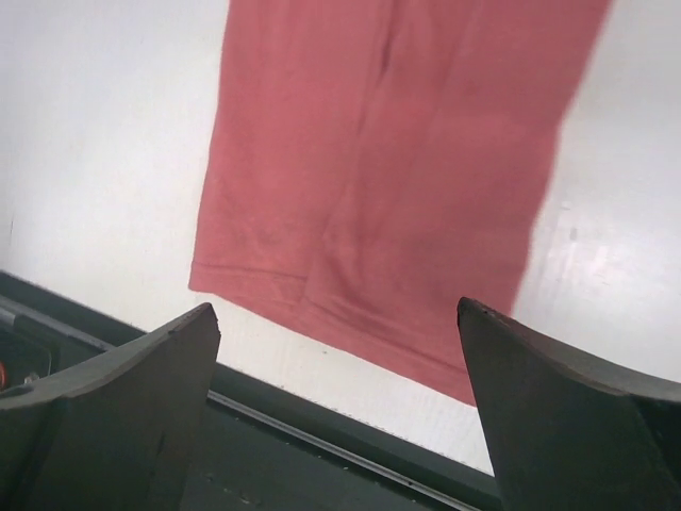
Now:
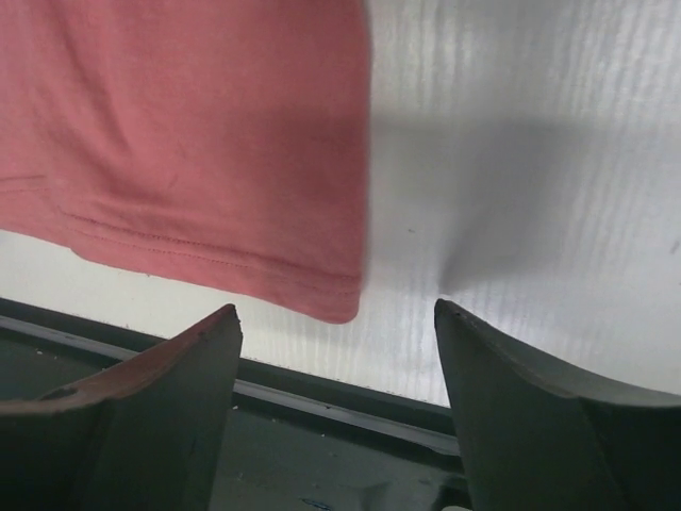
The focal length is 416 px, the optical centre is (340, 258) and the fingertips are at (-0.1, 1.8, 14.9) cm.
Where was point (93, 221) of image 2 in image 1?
[327, 311]
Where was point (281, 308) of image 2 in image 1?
[433, 391]
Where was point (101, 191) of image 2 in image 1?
[340, 295]
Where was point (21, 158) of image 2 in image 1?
[278, 261]
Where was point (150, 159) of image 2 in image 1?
[376, 284]
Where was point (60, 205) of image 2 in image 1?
[309, 296]
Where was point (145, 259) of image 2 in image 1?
[350, 342]
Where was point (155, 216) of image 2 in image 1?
[366, 317]
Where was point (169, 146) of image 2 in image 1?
[389, 280]
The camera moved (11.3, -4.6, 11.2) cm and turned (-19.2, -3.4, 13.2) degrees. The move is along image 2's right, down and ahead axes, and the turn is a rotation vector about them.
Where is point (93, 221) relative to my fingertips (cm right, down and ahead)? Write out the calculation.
Match in image 1: (327, 311)
Lens distortion: small
With the camera's turn undone = (327, 311) rotated by (19.2, 3.4, -13.2) degrees = (348, 170)
Parallax in x = 348 - 93 = 255 px
Pixels from centre = 348 - 340 = 8 px
Depth = (focal length · move right - pixels from centre · move ahead) / parallax = (416 · 11.3 - 8 · 11.2) / 255 = (4700.8 - 89.6) / 255 = 4611.2 / 255 = 18.1 cm
Right of the camera ≈ -10.9 cm
Down from the camera ≈ -1.6 cm
From the fingertips = (right, down, depth) - fingertips = (-10.9, -1.6, 18.1) - (-0.1, 1.8, 14.9) = (-10.8, -3.4, 3.2) cm
Between the fingers? no
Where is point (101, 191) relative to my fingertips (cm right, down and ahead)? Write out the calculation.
Match in image 1: (340, 295)
Lens distortion: small
With the camera's turn undone = (340, 295) rotated by (19.2, 3.4, -13.2) degrees = (357, 151)
Parallax in x = 357 - 101 = 256 px
Pixels from centre = 357 - 340 = 17 px
Depth = (focal length · move right - pixels from centre · move ahead) / parallax = (416 · 11.3 - 17 · 11.2) / 256 = (4700.8 - 190.4) / 256 = 4510.4 / 256 = 17.6 cm
Right of the camera = (x - centre x) · depth / focal length = (101 - 340) · 17.6 / 416 = -10.1 cm
Down from the camera = (y - centre y) · depth / focal length = (191 - 258) · 17.6 / 416 = -2.8 cm
From the fingertips = (right, down, depth) - fingertips = (-10.1, -2.8, 17.6) - (-0.1, 1.8, 14.9) = (-10.0, -4.6, 2.7) cm
Between the fingers? no
